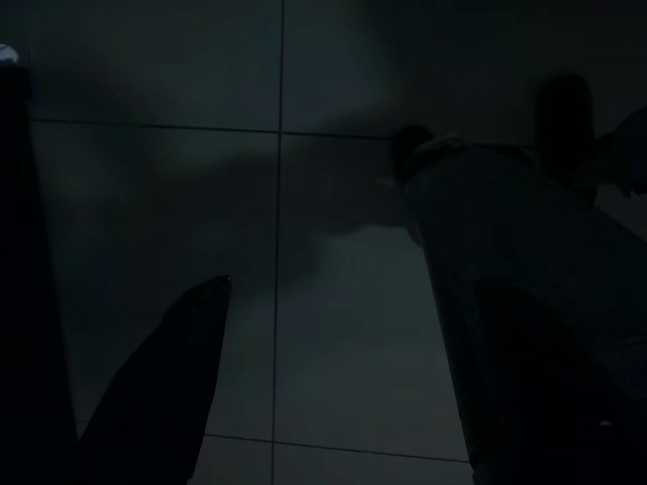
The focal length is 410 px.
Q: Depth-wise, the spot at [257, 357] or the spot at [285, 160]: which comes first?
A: spot at [285, 160]
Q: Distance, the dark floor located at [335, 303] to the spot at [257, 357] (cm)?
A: 15.6
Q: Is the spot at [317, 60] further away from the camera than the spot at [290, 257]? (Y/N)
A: N.
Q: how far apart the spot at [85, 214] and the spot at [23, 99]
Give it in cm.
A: 16.2
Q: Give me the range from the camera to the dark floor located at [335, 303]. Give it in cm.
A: 59.8
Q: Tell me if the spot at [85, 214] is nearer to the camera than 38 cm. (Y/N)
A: N.
